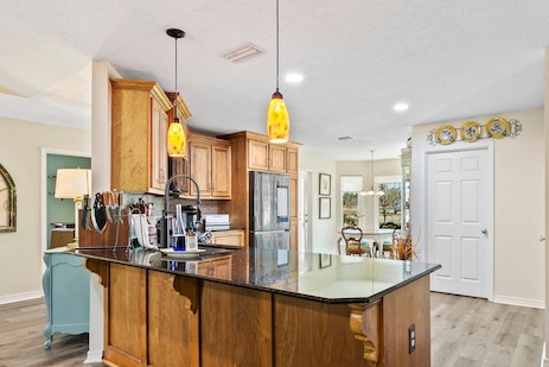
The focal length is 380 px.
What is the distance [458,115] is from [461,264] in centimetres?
190

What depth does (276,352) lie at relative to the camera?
5.62 ft

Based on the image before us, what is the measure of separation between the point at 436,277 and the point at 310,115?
2.79 metres

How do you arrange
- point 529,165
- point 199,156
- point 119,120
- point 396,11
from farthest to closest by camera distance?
point 199,156, point 529,165, point 119,120, point 396,11

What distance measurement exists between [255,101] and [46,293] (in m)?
2.68

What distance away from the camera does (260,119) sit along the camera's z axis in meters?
4.93

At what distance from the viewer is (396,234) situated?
691cm

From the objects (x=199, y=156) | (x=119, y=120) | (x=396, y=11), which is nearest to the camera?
(x=396, y=11)

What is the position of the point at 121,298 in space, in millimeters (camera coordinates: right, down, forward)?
(-1115, 846, 2757)

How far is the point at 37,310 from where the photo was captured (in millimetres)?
4371

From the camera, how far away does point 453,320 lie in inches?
147

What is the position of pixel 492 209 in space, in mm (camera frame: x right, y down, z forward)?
(2710, 326, 4506)

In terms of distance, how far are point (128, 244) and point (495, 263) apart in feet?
13.7

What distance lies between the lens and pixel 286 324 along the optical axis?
1691 millimetres

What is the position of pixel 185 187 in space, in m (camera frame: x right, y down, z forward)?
(-1.14, 0.06, 4.92)

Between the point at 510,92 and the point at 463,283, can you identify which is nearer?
the point at 510,92

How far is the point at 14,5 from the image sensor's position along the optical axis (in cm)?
240

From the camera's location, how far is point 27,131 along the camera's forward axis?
505cm

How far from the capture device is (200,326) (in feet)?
6.81

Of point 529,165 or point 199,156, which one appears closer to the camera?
point 529,165

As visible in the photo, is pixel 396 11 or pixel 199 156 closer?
pixel 396 11

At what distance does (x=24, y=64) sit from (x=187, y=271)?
8.62 ft

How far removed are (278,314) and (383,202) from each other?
7.32 meters
